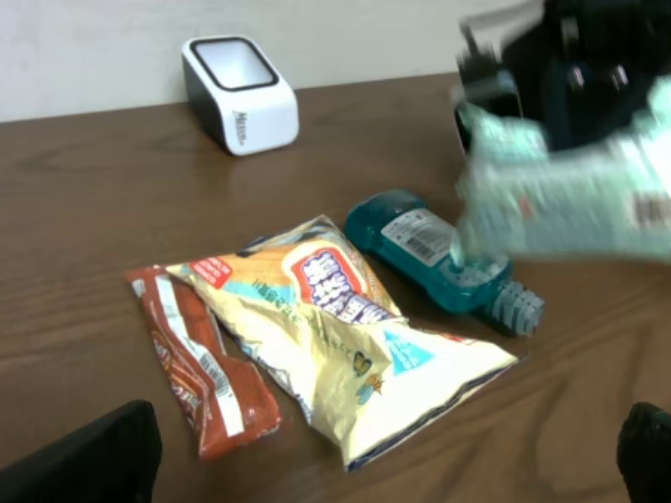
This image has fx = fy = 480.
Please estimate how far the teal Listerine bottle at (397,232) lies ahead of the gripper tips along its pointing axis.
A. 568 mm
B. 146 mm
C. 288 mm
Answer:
C.
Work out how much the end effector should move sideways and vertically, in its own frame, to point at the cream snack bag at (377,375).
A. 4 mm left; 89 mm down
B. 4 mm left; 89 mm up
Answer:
A.
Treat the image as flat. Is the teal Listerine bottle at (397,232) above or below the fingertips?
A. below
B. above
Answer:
B.
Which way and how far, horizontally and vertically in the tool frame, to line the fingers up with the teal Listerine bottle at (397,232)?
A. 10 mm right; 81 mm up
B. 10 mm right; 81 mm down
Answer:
B.
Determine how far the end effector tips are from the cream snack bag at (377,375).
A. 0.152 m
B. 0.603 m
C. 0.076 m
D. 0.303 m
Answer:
A.
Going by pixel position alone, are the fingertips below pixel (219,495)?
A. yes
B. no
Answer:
B.
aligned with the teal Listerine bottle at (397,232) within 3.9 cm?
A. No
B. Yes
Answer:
A.
